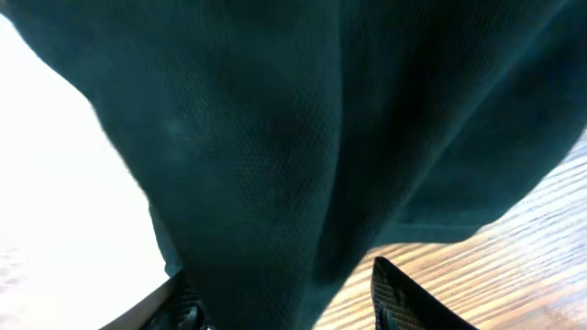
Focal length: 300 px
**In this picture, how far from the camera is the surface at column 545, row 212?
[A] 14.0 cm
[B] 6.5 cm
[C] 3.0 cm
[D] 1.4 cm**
[A]

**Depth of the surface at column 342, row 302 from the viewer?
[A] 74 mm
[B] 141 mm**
[B]

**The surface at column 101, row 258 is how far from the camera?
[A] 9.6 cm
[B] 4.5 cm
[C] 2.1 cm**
[A]

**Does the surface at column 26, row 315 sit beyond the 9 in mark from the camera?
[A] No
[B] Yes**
[A]

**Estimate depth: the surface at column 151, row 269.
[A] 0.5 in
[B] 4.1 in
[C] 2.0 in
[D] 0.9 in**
[B]

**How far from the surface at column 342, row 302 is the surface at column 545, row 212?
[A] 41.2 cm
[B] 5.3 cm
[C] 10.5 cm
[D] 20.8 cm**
[C]

